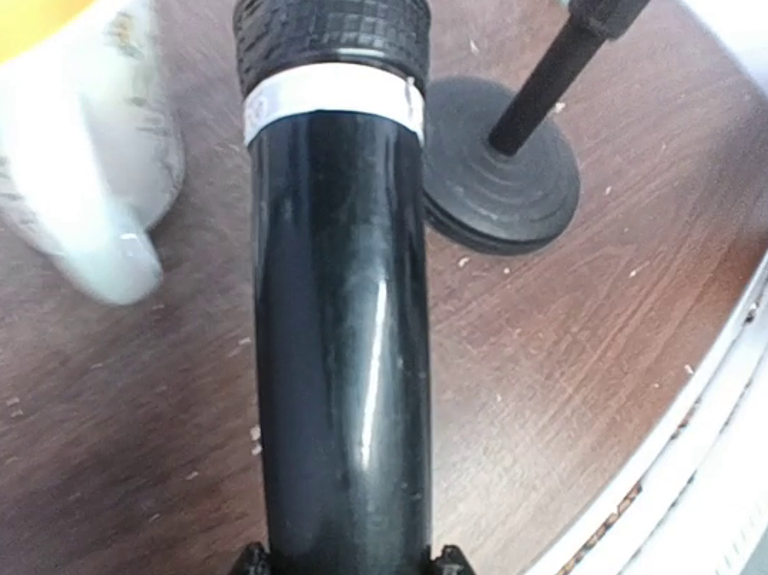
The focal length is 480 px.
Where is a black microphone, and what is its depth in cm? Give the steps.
Location: (342, 366)
Edges: (253, 307), (426, 307)
Span in pixels = 426 - 253 = 173 px
True span ≈ 3.0 cm
Distance from the camera = focal length × true span / span in pixels = 480 × 3.0 / 173 = 8.3 cm
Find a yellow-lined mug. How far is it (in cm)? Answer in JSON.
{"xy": [52, 153], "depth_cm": 9.6}
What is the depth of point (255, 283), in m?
0.085
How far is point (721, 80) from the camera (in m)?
0.345
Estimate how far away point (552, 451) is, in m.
0.209
